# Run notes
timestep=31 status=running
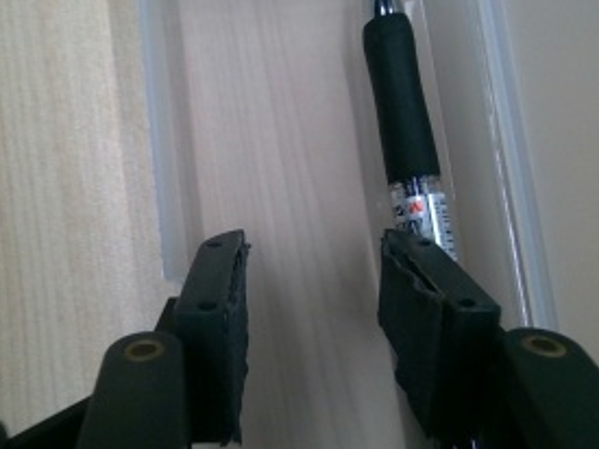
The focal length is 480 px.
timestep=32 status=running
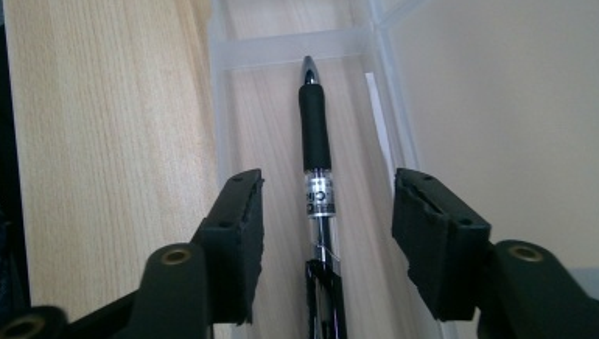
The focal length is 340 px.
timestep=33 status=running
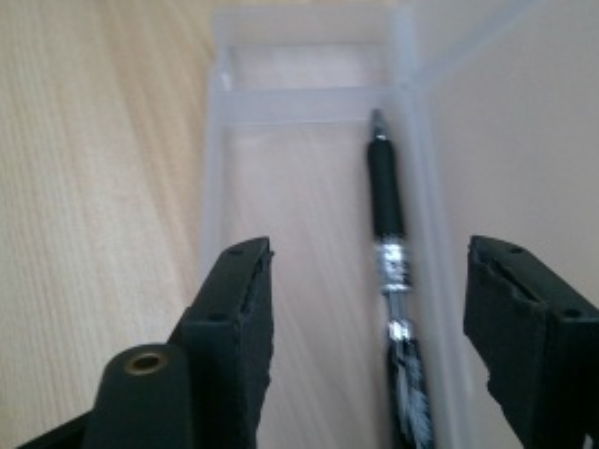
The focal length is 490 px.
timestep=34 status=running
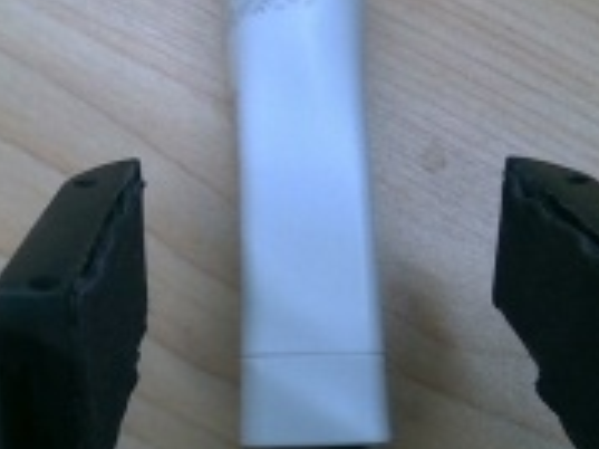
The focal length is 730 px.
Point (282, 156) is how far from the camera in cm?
10.5
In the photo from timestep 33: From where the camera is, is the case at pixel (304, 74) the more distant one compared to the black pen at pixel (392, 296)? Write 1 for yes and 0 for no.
1
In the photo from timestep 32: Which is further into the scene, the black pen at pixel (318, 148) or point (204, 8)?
point (204, 8)
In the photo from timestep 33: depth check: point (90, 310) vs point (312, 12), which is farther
point (312, 12)
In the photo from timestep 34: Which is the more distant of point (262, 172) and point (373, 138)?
point (373, 138)
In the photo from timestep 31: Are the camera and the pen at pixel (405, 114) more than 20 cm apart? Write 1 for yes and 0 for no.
0
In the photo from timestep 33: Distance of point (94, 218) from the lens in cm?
18.1
